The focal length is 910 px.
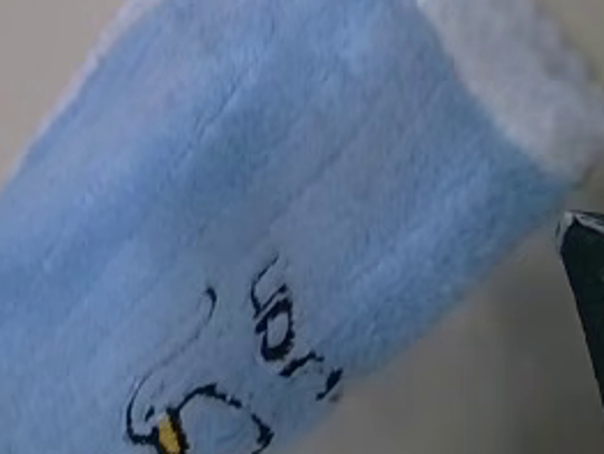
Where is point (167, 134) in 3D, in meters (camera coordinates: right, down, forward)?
(-0.025, -0.017, 0.169)

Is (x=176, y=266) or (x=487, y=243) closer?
(x=487, y=243)

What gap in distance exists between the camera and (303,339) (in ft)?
0.445

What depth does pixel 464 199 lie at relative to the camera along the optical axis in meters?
0.120

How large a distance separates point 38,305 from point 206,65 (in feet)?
0.230

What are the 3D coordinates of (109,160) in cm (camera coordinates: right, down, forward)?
(-3.9, -1.4, 18.3)

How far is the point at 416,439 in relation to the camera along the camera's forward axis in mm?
124

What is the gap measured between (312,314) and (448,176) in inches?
1.13

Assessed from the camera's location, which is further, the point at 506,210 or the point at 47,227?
the point at 47,227

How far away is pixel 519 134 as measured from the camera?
0.388 feet

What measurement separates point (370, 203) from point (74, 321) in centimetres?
8.2

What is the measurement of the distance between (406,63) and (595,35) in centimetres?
2.5

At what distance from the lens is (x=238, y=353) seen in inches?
5.74

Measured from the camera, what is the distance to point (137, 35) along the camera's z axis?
7.31 inches

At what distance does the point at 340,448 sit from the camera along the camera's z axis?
132 mm

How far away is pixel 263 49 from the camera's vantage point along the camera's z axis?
0.153 meters

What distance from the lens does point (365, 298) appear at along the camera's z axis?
0.129 m

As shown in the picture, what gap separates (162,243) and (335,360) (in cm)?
5.0

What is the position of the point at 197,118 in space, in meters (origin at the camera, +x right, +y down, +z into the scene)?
(-0.019, -0.019, 0.163)

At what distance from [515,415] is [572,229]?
0.027 meters
